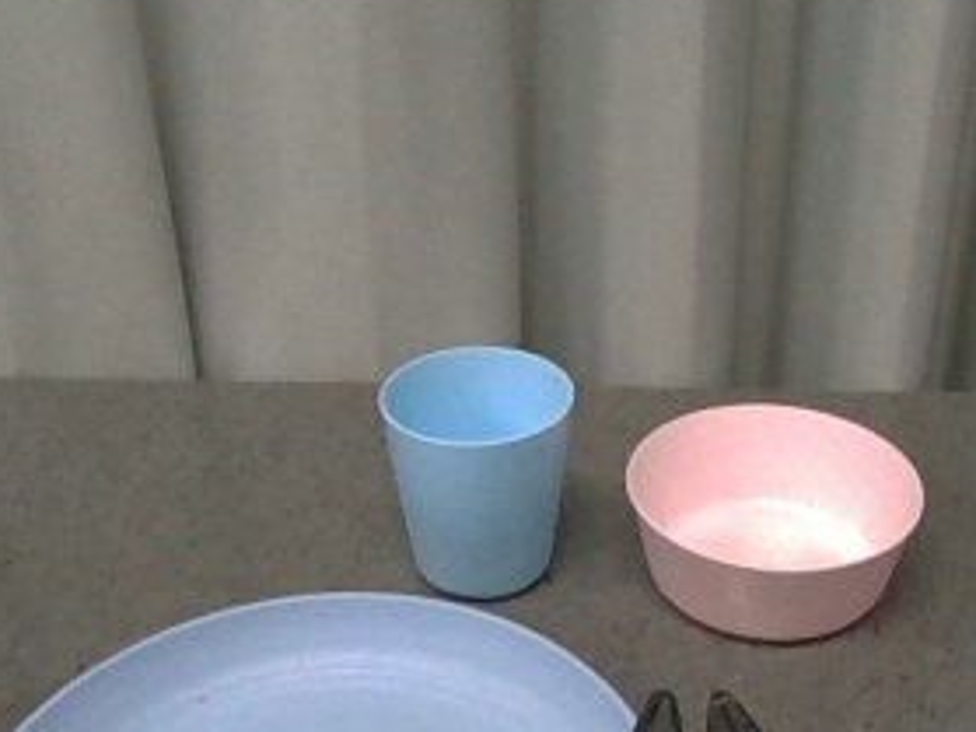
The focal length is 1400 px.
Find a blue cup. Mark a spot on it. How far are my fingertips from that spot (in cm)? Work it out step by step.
Where the fingertips would meet: pixel (651, 726), depth ~ 10.0 cm
Blue cup: pixel (474, 415), depth ~ 59.1 cm
Ahead = object depth - fingertip depth = 59.1 - 10.0 = 49.1 cm
Right of the fingertips ~ -3.6 cm
Down from the fingertips ~ -2.2 cm
Total distance = sqrt(ahead**2 + right**2 + down**2) = sqrt(49.1**2 + (-3.6)**2 + (-2.2)**2) = 49.3 cm
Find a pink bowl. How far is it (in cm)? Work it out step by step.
Position in the image: (774, 509)
Edges: (641, 521), (914, 521)
Apparent size = 914 - 641 = 273 px
Real size ~ 11.2 cm
Depth = focal length * real size / apparent size = 1400 * 11.2 / 273 = 57.4 cm
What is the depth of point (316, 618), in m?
0.522
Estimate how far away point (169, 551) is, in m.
0.604
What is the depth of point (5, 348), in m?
0.739
